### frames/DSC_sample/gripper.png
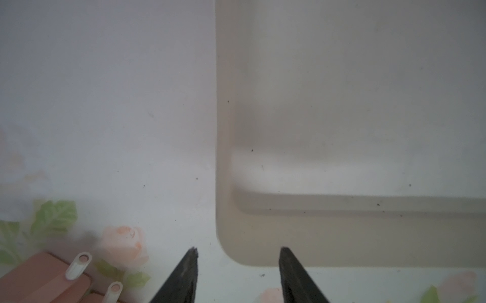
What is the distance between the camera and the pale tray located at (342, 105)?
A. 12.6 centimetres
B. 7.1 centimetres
A. 12.6 centimetres

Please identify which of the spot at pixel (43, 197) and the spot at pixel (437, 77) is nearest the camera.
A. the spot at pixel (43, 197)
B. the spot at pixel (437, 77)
B. the spot at pixel (437, 77)

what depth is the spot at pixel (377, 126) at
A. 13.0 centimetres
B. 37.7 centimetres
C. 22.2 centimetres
A. 13.0 centimetres

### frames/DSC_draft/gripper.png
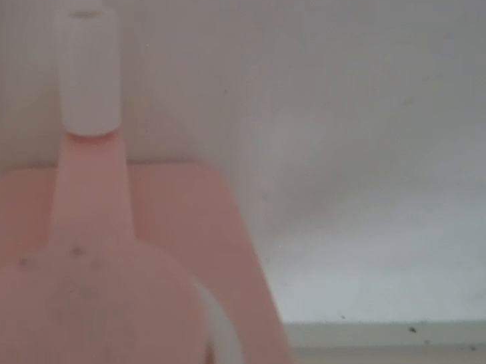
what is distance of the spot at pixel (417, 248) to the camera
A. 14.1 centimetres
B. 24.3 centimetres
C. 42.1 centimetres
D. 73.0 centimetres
A. 14.1 centimetres

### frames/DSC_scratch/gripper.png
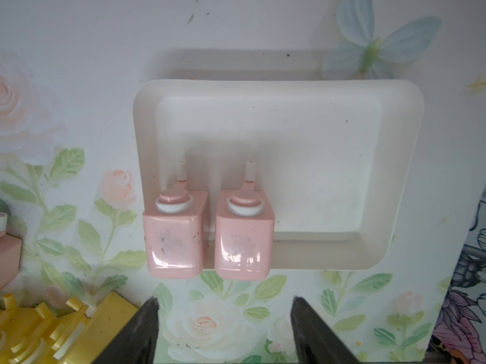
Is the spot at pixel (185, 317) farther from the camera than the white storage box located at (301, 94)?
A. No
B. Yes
B. Yes

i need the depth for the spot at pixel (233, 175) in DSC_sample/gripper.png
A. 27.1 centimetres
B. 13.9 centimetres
B. 13.9 centimetres

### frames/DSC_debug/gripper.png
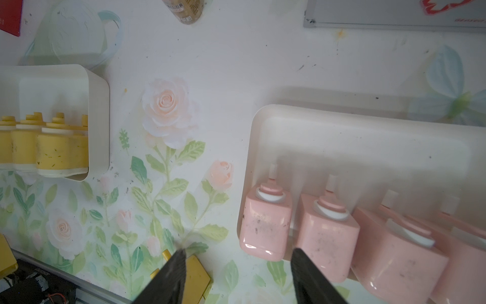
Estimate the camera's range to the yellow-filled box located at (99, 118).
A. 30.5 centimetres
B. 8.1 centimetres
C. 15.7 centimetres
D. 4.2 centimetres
A. 30.5 centimetres

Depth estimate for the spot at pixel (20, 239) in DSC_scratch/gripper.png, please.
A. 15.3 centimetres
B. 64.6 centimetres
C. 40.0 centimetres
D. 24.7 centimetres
D. 24.7 centimetres

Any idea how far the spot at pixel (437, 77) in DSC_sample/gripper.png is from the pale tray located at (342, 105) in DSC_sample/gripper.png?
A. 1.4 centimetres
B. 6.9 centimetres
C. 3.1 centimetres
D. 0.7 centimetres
B. 6.9 centimetres

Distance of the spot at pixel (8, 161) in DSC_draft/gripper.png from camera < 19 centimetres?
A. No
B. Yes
B. Yes

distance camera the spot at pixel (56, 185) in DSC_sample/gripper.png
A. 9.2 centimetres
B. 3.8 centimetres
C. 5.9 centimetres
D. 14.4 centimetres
D. 14.4 centimetres

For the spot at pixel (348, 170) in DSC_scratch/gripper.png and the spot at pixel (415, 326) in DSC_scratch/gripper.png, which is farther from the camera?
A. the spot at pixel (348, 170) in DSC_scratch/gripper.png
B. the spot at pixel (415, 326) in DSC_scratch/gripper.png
B. the spot at pixel (415, 326) in DSC_scratch/gripper.png

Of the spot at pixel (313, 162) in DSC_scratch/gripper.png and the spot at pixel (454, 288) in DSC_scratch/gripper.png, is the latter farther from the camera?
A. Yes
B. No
A. Yes

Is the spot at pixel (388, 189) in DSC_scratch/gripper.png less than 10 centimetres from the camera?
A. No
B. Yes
A. No

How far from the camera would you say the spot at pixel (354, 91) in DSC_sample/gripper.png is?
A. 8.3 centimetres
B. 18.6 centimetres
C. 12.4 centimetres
C. 12.4 centimetres

